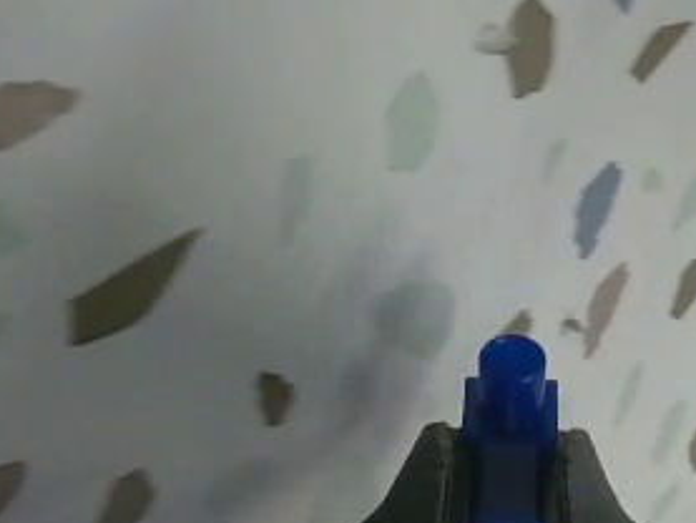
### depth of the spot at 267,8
4.5 in

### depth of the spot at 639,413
9.0 in

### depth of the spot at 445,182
5.8 in

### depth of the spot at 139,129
4.3 in

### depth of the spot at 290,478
5.8 in

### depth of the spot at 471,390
5.2 in

